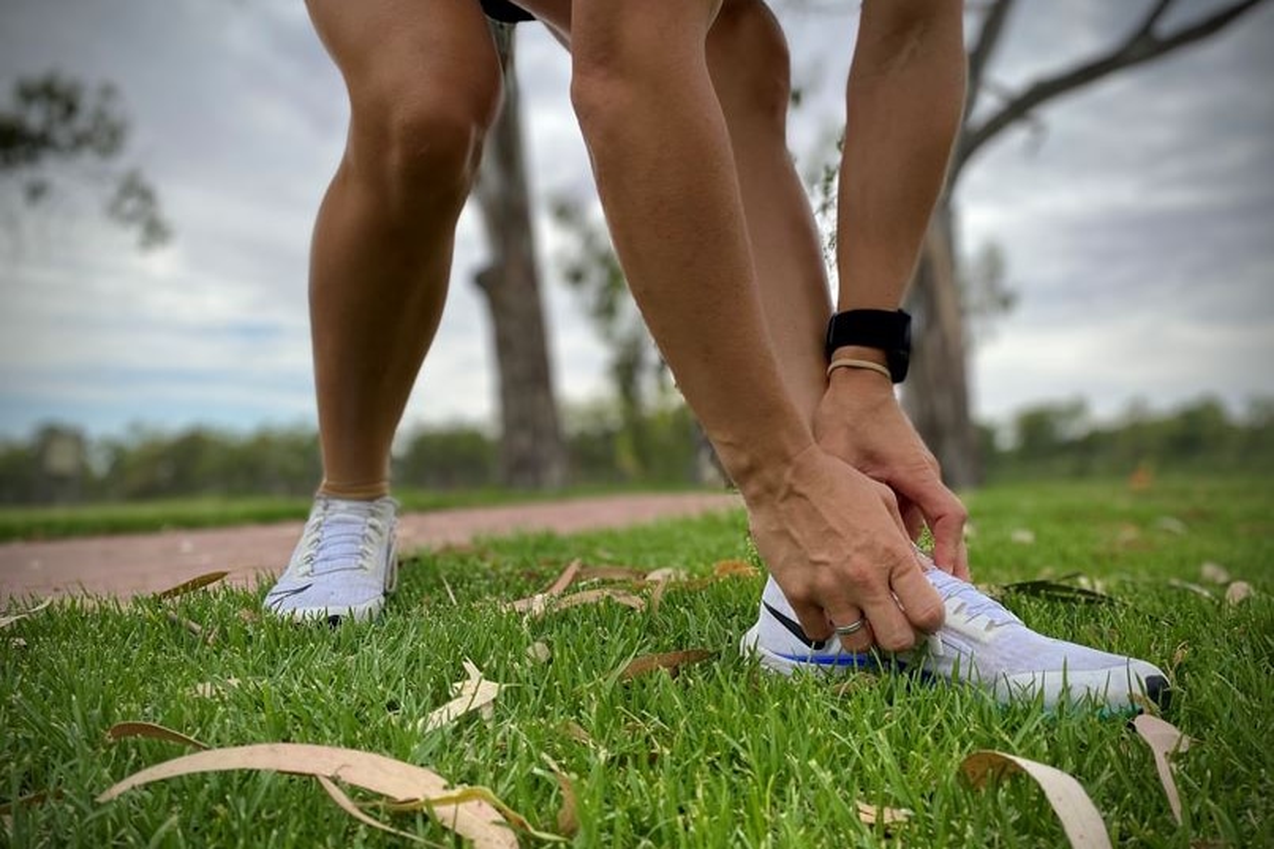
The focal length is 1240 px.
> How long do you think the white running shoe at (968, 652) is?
about 0.249 m
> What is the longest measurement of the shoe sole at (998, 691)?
about 0.248 m
